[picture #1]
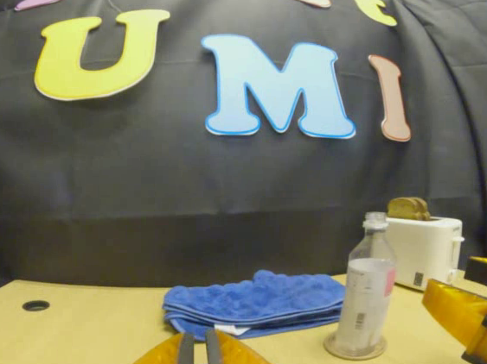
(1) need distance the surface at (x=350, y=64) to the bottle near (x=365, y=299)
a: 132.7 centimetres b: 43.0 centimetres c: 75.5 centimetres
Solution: c
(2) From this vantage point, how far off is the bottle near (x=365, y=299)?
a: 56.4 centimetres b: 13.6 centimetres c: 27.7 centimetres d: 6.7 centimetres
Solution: c
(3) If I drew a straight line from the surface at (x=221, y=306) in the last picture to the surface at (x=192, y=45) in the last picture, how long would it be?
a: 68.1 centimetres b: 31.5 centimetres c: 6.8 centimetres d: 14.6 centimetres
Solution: a
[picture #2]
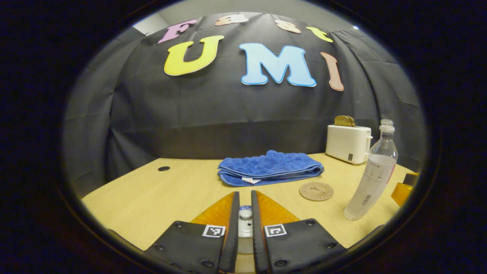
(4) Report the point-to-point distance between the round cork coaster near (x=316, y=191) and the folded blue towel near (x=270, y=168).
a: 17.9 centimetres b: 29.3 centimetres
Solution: a
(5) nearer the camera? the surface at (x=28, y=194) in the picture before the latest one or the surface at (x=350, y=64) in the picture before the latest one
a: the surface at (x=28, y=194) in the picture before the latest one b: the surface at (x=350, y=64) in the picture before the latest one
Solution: a
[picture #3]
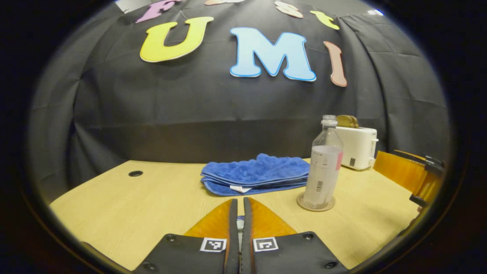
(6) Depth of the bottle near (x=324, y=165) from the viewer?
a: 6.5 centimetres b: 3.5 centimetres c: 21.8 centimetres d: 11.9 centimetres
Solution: c
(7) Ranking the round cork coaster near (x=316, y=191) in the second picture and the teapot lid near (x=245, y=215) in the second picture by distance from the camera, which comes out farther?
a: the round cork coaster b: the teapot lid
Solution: a
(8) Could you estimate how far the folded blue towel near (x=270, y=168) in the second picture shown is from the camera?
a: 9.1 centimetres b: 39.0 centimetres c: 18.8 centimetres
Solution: b
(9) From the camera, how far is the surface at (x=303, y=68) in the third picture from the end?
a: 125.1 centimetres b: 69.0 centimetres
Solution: b
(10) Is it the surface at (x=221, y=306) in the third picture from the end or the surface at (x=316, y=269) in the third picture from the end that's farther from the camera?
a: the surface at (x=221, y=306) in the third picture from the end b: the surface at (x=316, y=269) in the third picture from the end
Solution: b
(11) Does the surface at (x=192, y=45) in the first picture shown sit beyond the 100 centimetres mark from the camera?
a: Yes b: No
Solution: b
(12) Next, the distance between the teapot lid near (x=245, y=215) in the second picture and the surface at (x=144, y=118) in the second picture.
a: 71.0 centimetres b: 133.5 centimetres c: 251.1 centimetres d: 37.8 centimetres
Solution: a
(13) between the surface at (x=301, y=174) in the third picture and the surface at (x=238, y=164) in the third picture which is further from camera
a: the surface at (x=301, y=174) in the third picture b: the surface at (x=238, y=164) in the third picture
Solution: b
